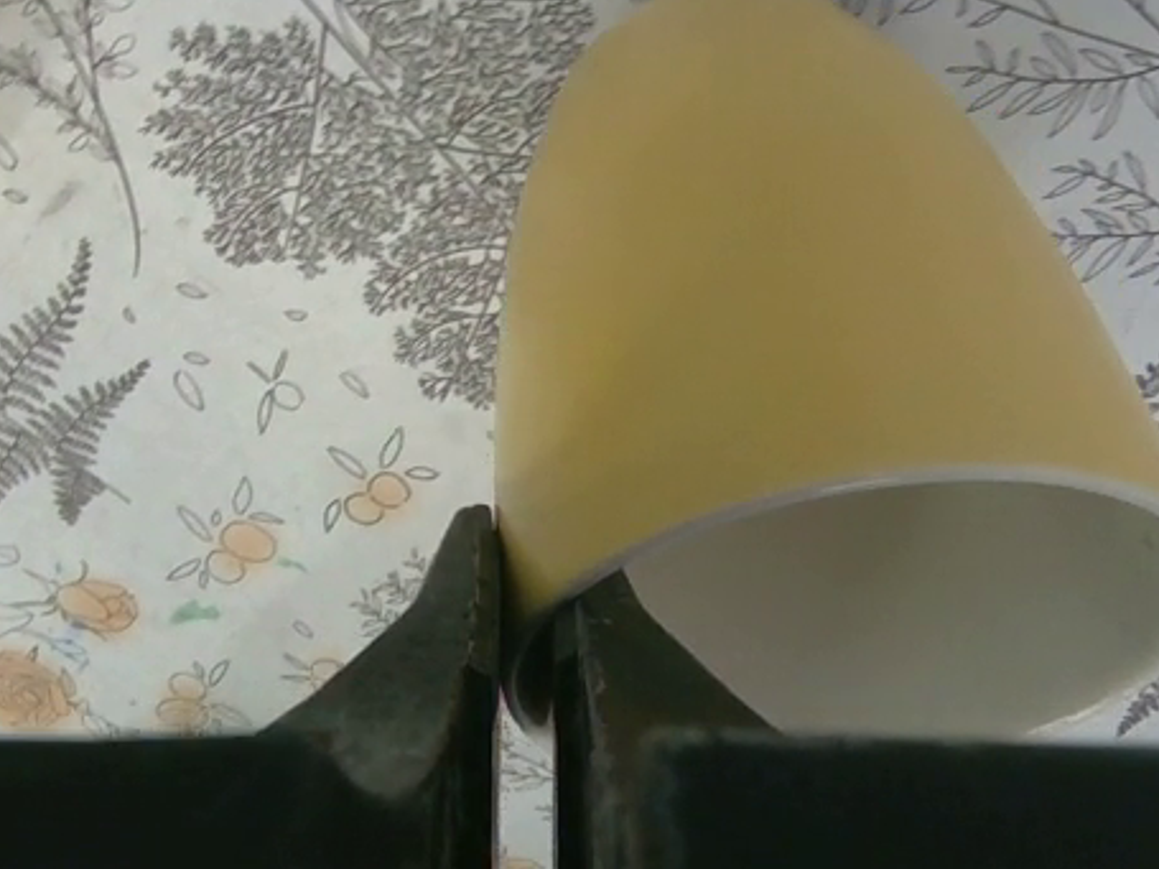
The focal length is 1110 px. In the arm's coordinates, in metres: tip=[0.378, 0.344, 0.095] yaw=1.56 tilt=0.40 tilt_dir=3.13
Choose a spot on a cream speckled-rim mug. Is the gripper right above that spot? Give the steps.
Cream speckled-rim mug: pixel (831, 437)
Going straight down, the gripper lands at: (535, 294)
Gap right in the picture ≈ 0.029 m
Gap up in the picture ≈ 0.034 m (as if seen from straight overhead; perspective puts the point's pixel below the landing spot)
Picture right, in the arm's axes = (cos(yaw), sin(yaw)) = (cos(1.56), sin(1.56)) = (0.011, 1.000)
Picture up, in the arm's axes = (-sin(yaw), cos(yaw)) = (-1.000, 0.011)
Move = gap right × picture right + gap up × picture up = 0.029 × (0.011, 1.000) + 0.034 × (-1.000, 0.011) = (-0.034, 0.029) m
Target = tip + move = (0.378, 0.344) + (-0.034, 0.029) = (0.344, 0.373) m
Length of the move = √((-0.034)² + 0.029²) = 0.045 m
Lined up (within 0.02 m)? 0.045 ≥ 0.02, so no
